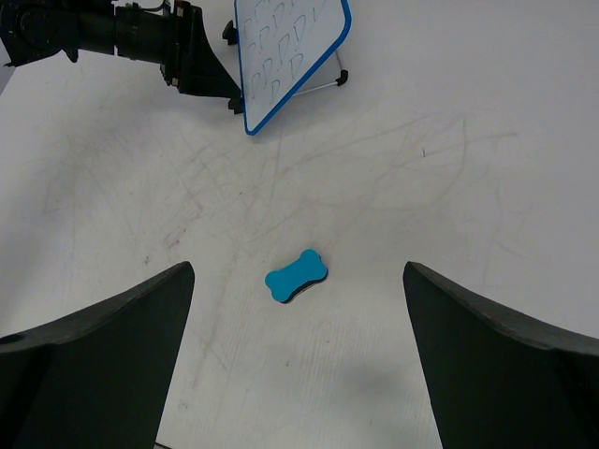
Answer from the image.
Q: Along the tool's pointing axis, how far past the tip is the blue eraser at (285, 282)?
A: I'd say 14 cm.
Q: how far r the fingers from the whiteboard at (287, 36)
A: Distance is 41 cm.
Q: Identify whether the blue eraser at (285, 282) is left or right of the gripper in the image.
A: Left!
